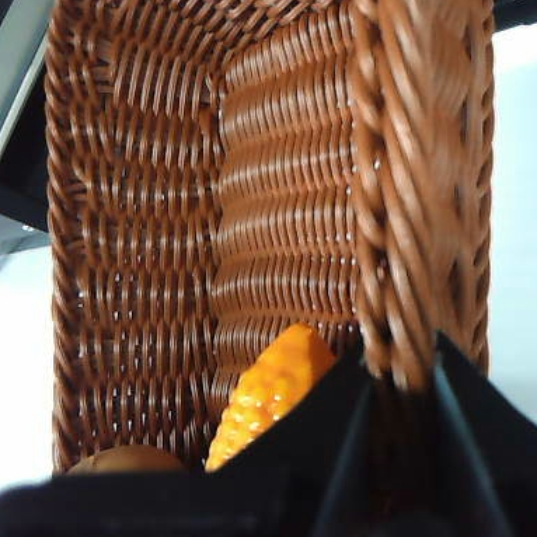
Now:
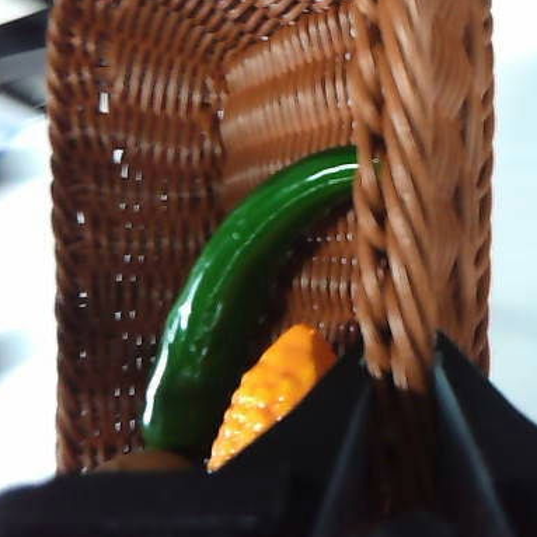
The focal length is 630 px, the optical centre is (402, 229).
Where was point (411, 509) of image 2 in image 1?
on the gripper
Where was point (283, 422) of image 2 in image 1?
on the gripper
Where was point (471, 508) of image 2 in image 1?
on the gripper
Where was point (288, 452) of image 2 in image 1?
on the gripper
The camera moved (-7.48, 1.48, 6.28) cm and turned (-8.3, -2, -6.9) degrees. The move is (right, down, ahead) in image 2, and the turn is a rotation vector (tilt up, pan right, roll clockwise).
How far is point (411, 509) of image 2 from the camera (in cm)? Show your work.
In image 1: it moves with the camera, so can't triangulate
Depth by eye ≈ 11.1 cm
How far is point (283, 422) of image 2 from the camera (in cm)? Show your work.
In image 1: it moves with the camera, so can't triangulate
Depth by eye ≈ 9.2 cm
